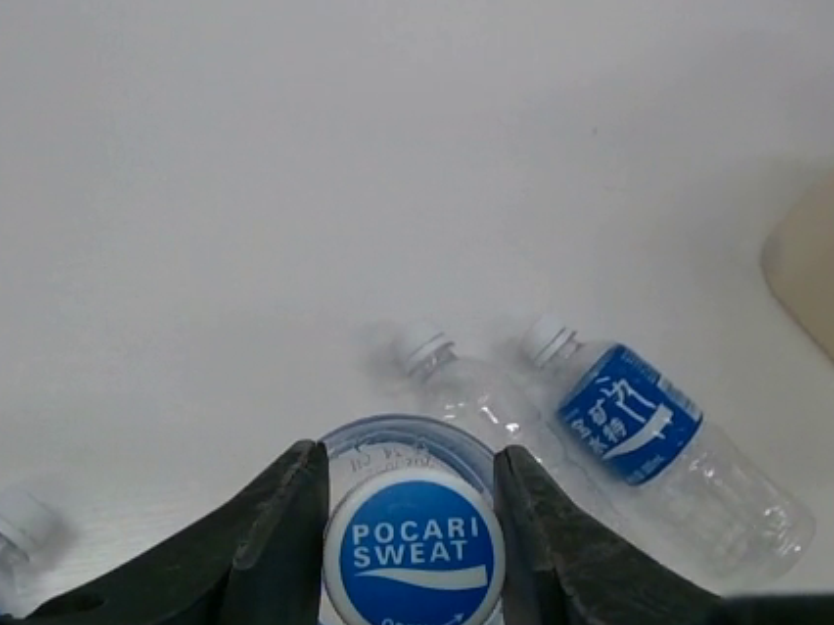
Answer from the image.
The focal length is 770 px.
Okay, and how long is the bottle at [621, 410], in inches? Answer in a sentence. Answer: The longest visible dimension of the bottle at [621, 410] is 8.1 in.
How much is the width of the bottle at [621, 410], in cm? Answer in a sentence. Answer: The width across the bottle at [621, 410] works out to 6.1 cm.
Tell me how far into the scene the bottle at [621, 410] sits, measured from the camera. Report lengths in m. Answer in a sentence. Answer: From the viewpoint of this photo, the bottle at [621, 410] is 0.445 m away.
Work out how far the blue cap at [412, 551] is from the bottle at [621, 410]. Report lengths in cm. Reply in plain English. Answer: Straight-line distance, the blue cap at [412, 551] to the bottle at [621, 410]: 34.5 cm.
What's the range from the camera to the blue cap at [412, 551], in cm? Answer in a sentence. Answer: The range from the camera to the blue cap at [412, 551] is 11.7 cm.
